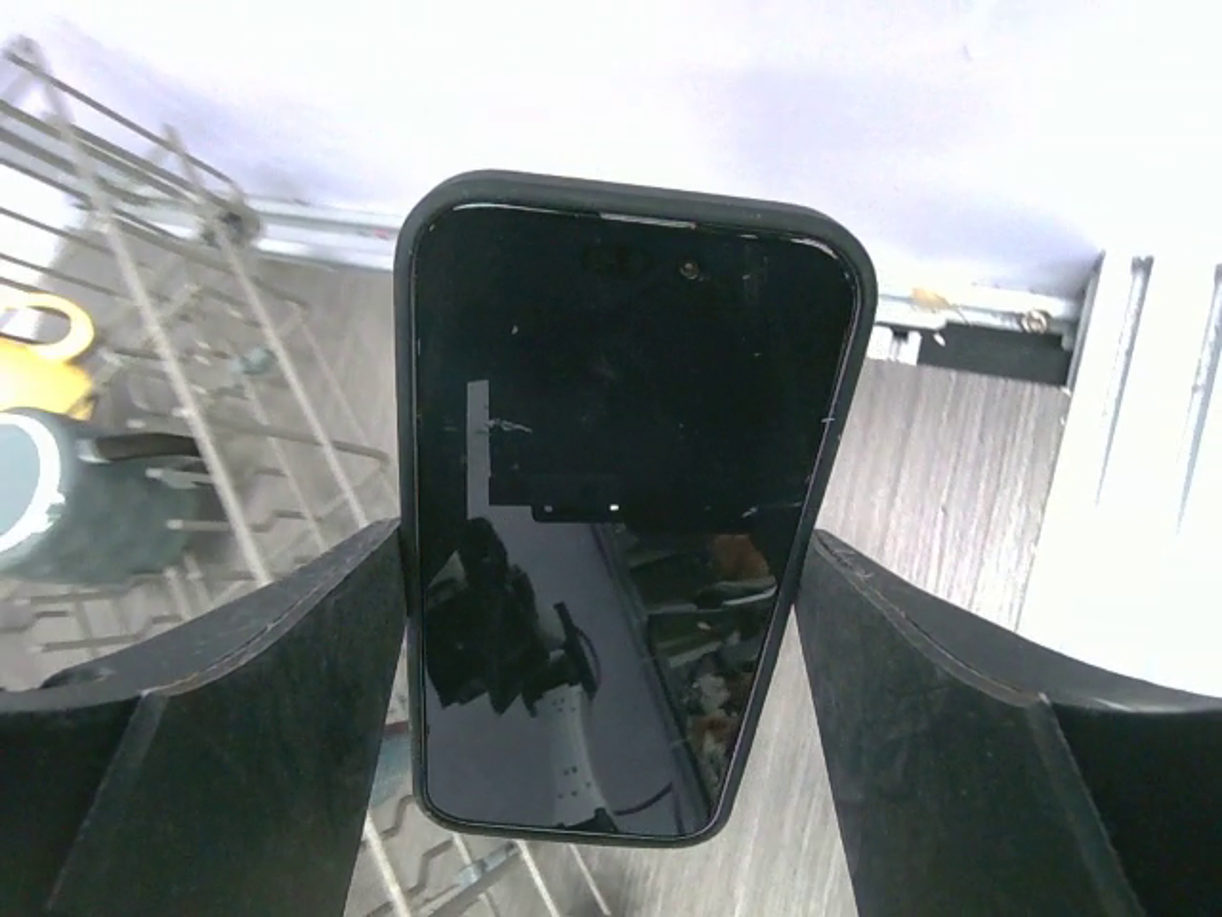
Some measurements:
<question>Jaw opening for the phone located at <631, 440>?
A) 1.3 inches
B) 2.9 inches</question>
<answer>B</answer>
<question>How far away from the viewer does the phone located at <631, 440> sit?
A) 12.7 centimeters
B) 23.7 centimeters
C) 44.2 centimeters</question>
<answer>A</answer>
